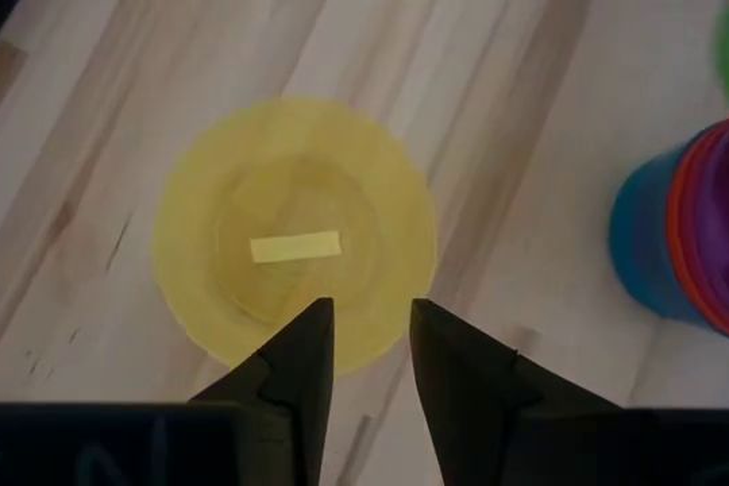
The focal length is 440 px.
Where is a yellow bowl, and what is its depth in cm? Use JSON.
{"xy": [297, 226], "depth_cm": 22.0}
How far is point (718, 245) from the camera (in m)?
0.25
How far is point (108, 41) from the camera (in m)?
0.21
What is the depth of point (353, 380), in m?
0.22
